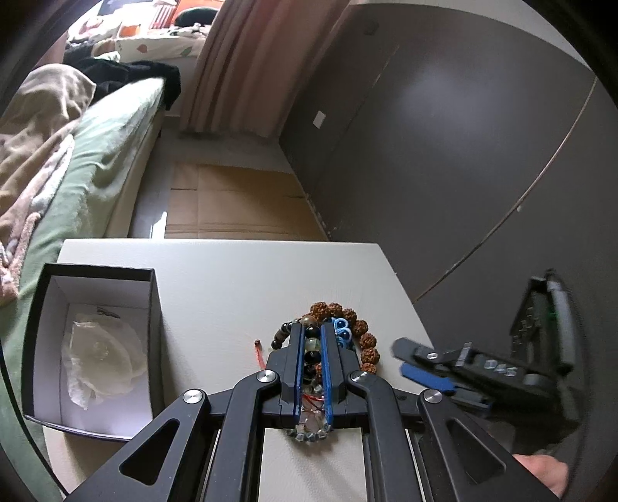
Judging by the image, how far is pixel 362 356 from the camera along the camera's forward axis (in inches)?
8.56

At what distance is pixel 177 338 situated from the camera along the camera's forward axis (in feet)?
0.549

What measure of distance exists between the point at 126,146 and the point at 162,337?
1.766 ft

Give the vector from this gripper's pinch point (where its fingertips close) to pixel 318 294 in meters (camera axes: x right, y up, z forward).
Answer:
(0.008, 0.006, 0.128)

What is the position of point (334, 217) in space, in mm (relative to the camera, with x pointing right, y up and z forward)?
(102, 217, 1006)

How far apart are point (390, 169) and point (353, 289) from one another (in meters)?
0.615

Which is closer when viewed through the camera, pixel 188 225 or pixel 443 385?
pixel 443 385

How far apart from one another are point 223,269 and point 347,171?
833 mm

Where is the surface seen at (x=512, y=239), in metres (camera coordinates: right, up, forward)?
(0.480, 0.069, 0.412)

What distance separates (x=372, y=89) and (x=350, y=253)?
0.852 meters

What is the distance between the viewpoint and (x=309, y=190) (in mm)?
1168

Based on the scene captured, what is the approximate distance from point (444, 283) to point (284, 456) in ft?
1.974

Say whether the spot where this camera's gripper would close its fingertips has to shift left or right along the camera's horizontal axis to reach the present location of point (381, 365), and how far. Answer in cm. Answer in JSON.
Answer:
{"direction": "right", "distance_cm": 7.5}

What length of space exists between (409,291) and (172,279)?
66.3cm

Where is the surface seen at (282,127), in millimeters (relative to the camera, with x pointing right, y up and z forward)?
(-190, 953, 1401)

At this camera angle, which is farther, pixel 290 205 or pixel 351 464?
pixel 290 205

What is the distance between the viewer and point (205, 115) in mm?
1062

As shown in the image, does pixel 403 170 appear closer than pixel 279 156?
Yes

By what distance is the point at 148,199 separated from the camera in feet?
2.516

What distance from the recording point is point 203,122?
1.093 m

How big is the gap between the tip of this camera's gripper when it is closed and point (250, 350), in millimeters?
87

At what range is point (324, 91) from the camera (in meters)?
1.016

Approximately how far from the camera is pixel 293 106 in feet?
4.202

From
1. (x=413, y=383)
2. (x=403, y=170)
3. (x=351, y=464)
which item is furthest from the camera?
(x=403, y=170)

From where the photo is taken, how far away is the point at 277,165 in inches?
50.65

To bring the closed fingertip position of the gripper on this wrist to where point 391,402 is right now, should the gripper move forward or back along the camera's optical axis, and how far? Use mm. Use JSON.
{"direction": "back", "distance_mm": 69}

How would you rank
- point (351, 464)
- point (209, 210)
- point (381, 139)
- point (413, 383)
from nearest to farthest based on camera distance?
point (351, 464) → point (413, 383) → point (381, 139) → point (209, 210)
